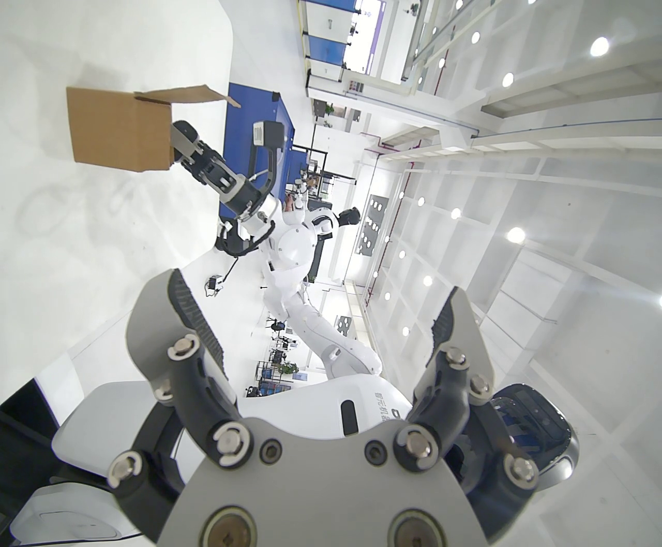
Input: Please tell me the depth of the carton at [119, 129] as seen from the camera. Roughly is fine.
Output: 26 centimeters
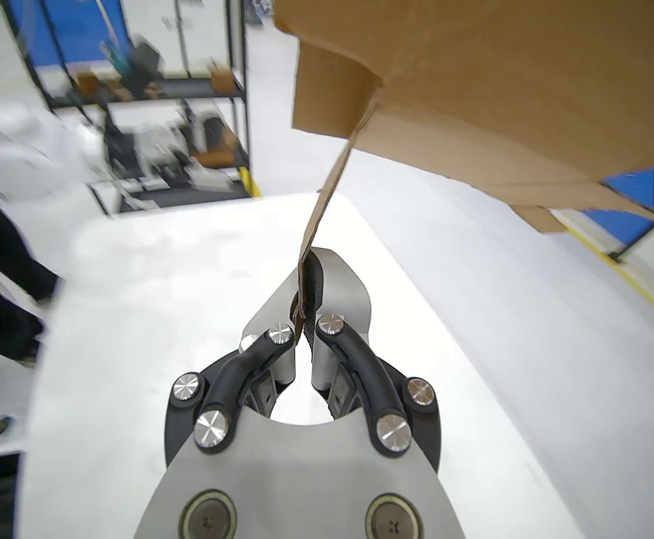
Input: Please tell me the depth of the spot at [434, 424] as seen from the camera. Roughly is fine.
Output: 6 centimeters
